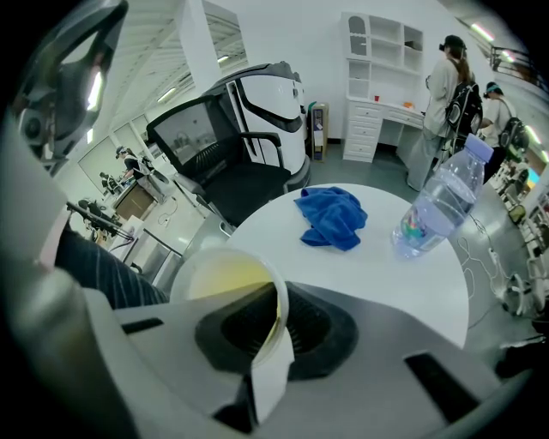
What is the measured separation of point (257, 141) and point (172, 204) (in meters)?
2.20

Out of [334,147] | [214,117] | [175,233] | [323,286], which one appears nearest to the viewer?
[323,286]

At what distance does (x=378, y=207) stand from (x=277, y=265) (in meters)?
0.23

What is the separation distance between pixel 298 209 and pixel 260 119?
790mm

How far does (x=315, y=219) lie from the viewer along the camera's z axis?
21.8 cm

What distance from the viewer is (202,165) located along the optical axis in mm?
695

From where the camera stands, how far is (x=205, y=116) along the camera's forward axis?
629 mm

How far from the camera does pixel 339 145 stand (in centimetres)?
178.1

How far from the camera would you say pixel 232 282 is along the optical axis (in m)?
0.12

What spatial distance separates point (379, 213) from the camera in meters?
0.22

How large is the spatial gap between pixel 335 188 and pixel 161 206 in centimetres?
312.8

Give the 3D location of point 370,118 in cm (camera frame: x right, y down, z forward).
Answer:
(97.7, -107.4, 101.9)

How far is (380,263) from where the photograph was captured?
0.552 feet

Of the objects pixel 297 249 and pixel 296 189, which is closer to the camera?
pixel 297 249

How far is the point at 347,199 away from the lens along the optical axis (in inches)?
8.12

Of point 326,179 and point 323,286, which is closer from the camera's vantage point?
point 323,286

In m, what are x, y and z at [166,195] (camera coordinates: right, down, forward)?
(-2.498, -0.502, 2.293)

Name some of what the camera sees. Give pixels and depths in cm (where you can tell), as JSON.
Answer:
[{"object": "thin-walled round cup", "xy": [226, 282], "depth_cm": 12.5}, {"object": "clear plastic bottle", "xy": [437, 203]}, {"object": "crumpled blue cloth", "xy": [332, 216], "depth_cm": 19.6}]
